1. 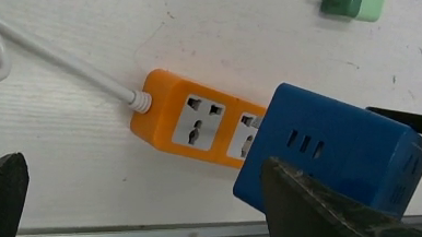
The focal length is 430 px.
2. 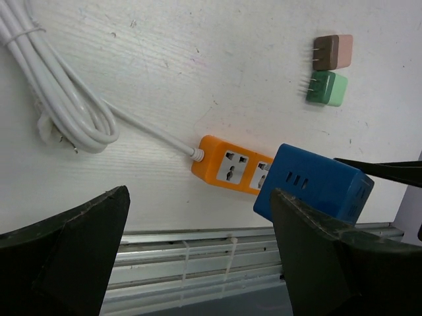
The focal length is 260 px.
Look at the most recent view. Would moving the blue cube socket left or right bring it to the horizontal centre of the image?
Left.
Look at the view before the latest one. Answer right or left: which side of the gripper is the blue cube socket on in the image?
Right.
